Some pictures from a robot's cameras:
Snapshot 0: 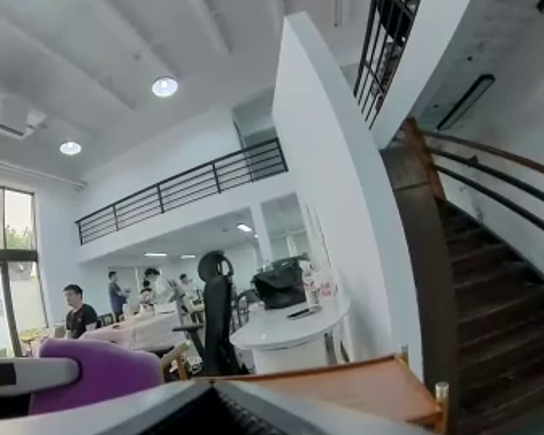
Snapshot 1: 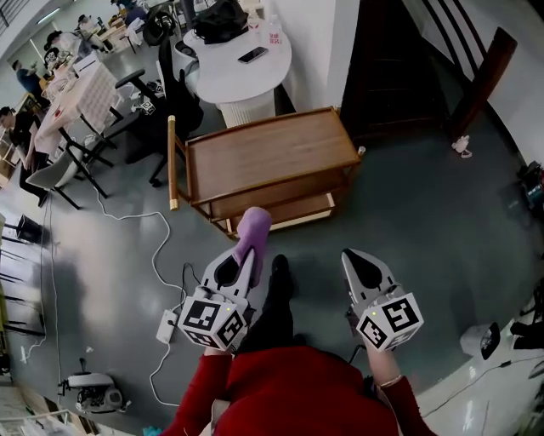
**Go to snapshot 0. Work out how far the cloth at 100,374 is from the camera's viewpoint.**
approximately 0.154 m

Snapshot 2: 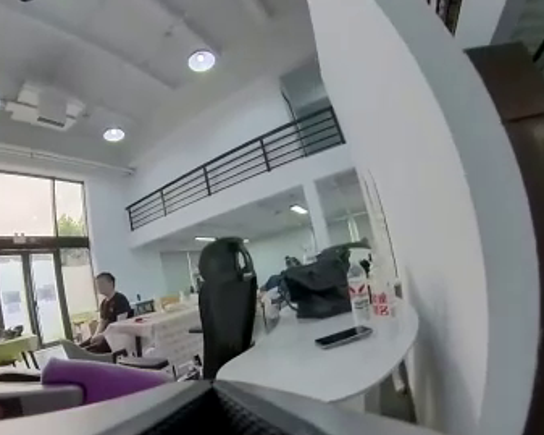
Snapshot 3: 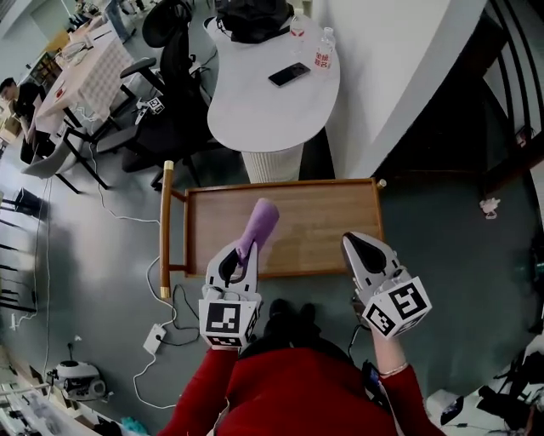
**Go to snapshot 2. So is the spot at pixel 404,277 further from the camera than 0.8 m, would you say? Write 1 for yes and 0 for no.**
1

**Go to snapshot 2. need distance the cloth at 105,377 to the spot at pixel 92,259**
approximately 6.186 m

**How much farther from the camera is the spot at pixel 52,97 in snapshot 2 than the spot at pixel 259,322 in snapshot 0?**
2.442 m

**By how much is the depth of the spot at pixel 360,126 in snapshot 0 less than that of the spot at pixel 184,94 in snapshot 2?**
4.579 m

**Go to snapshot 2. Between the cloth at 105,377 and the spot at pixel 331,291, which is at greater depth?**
the spot at pixel 331,291

